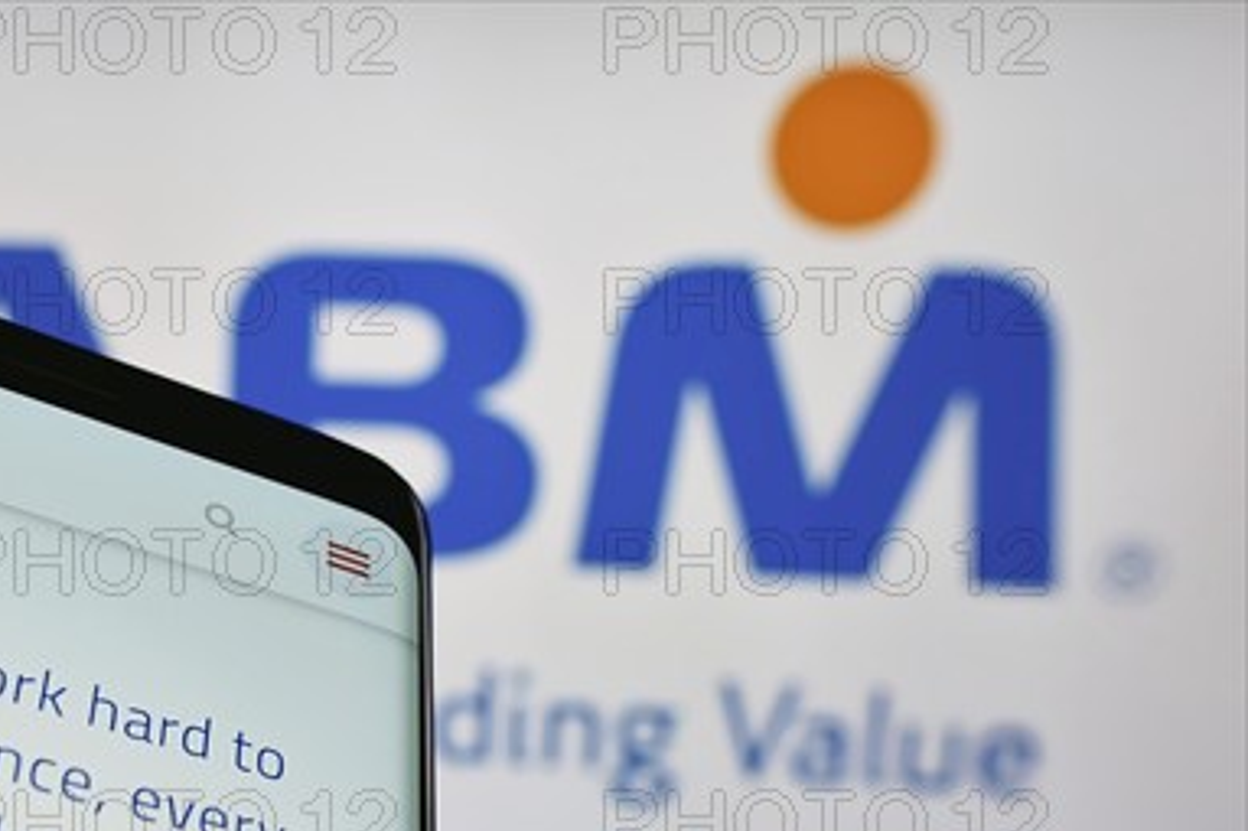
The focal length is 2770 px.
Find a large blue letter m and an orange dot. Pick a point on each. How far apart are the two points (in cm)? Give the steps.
Large blue letter m: pixel (881, 451), depth ≈ 54.8 cm
Orange dot: pixel (852, 145), depth ≈ 54.0 cm
Difference in the image plane ≈ 6.0 cm
Depth difference = 54.8 - 54.0 = 0.8 cm
Straight-line distance = √(difference in the image plane² + depth difference²) = √(6.0² + 0.8²) = 6.1 cm
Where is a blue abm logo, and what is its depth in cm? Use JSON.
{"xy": [672, 373], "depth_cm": 55.0}
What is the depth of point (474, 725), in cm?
55.5
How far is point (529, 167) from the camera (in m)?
0.55
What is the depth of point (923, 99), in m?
0.55
